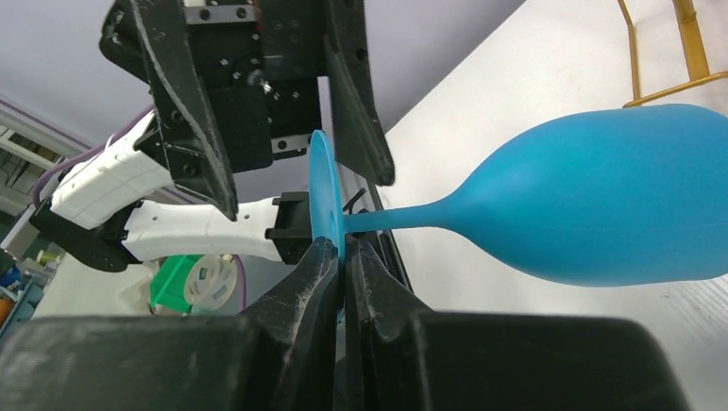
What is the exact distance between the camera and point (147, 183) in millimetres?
397

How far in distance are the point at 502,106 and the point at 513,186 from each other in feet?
1.32

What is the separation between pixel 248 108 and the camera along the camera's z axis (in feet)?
0.79

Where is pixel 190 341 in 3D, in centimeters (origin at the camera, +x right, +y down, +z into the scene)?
(-1.4, 1.1, 3.2)

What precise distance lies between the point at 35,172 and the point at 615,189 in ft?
10.05

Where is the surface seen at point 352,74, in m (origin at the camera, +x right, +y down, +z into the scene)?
(-0.006, -0.071, 0.221)

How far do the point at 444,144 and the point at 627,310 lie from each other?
321 mm

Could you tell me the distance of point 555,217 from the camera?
0.16m

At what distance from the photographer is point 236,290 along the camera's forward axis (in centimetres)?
80.8

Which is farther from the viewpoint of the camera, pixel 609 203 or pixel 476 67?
pixel 476 67

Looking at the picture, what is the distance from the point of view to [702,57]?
326 millimetres

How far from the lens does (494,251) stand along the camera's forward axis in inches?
6.74

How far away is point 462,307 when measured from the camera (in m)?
0.42

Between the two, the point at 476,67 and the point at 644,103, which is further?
the point at 476,67

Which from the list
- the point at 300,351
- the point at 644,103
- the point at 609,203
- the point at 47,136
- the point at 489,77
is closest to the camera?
the point at 300,351

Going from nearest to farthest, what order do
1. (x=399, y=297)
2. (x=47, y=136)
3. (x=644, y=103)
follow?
1. (x=399, y=297)
2. (x=644, y=103)
3. (x=47, y=136)

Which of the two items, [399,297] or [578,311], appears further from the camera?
[578,311]

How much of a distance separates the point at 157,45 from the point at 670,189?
0.749ft

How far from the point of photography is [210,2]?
0.723ft

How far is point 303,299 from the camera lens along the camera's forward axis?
0.09 meters

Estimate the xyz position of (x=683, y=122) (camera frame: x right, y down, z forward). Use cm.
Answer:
(12.9, -3.4, 16.8)

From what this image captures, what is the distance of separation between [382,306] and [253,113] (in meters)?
0.19

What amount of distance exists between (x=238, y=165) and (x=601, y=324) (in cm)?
23.6
